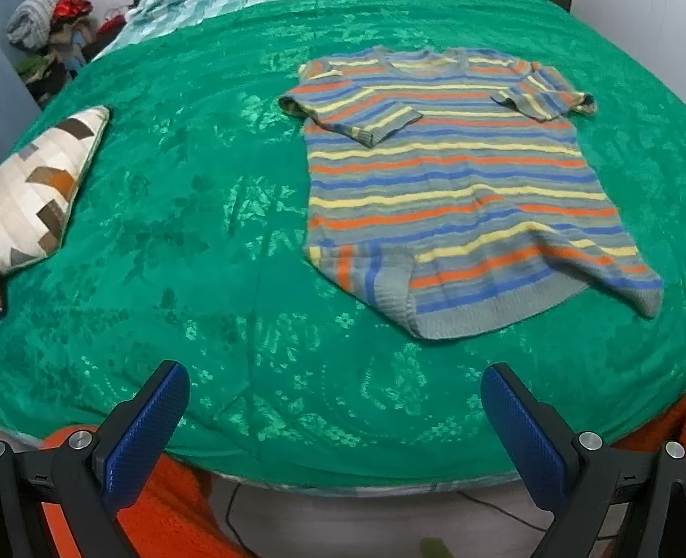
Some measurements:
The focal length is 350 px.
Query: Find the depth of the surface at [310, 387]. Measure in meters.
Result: 0.281 meters
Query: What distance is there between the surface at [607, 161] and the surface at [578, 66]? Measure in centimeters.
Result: 31.6 centimeters
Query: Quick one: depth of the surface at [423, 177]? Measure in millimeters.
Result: 372 millimeters
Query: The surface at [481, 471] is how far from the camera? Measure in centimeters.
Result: 27.2 centimeters
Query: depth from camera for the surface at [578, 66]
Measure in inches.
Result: 19.5 inches
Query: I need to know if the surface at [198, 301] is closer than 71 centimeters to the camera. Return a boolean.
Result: True
